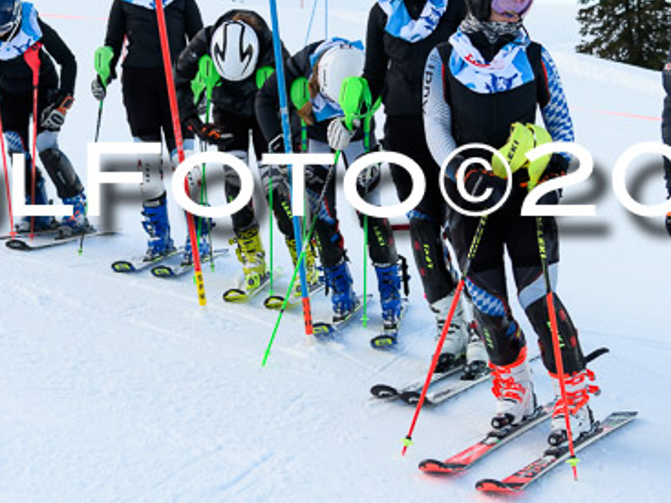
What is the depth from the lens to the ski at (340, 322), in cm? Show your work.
Edge pixels: (313, 333), (364, 305)
Real size across the view: about 33.6 cm
Size in pixels = sqrt((364 - 313)^2 + (333 - 305)^2) = 58 px
Focal length: about 1000 px
Distance = focal length * real size / size in pixels = 1000 * 33.6 / 58 = 579.3 cm
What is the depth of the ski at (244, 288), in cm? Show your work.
Edge pixels: (223, 300), (271, 276)
Real size across the view: about 33.6 cm
Size in pixels = sqrt((271 - 223)^2 + (300 - 276)^2) = 54 px
Distance = focal length * real size / size in pixels = 1000 * 33.6 / 54 = 622.2 cm
